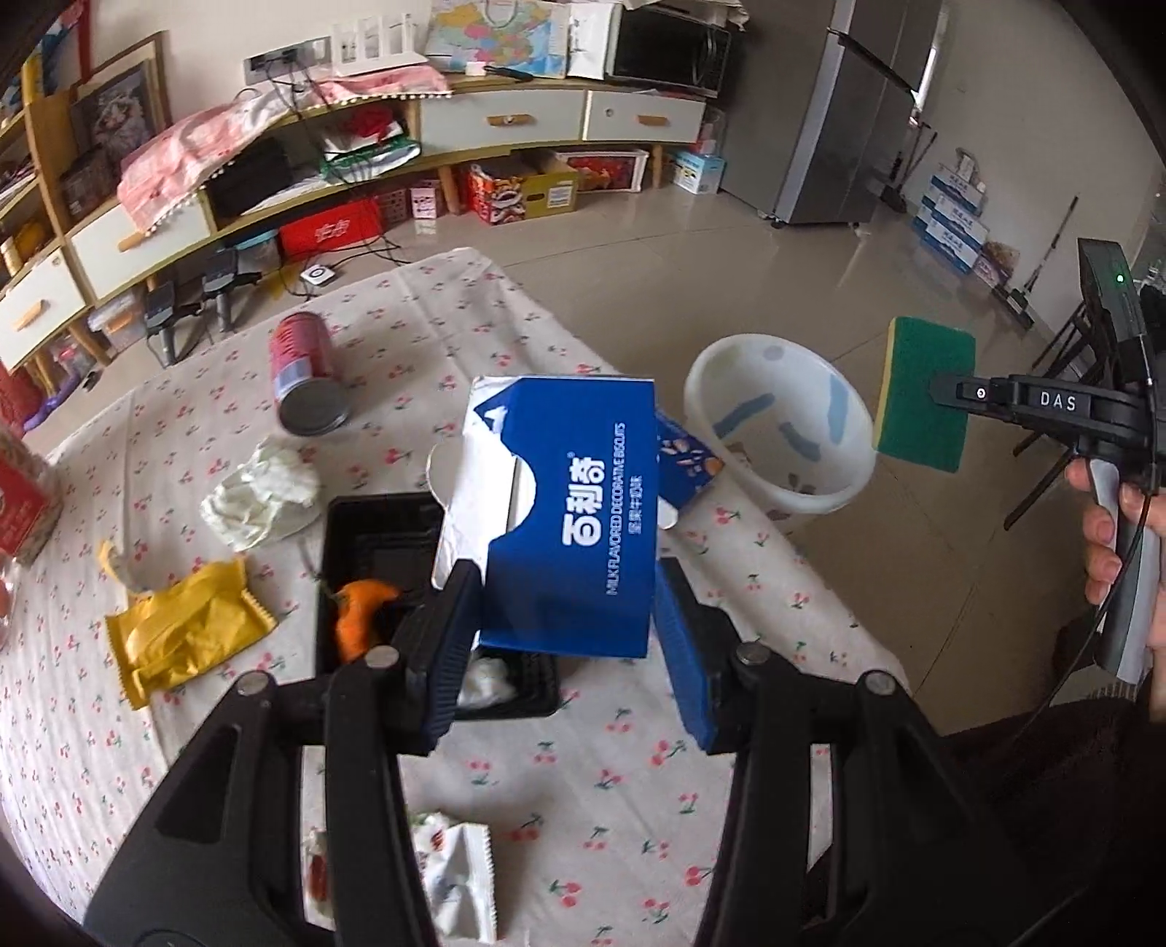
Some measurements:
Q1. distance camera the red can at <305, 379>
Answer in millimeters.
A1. 241

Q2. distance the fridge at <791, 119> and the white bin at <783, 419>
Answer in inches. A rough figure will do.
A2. 52

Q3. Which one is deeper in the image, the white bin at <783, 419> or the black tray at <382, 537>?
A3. white bin

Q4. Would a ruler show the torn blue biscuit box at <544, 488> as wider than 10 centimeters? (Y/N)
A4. N

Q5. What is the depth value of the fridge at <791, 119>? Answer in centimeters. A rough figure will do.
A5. 102

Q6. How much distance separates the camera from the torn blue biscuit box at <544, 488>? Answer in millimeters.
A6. 132

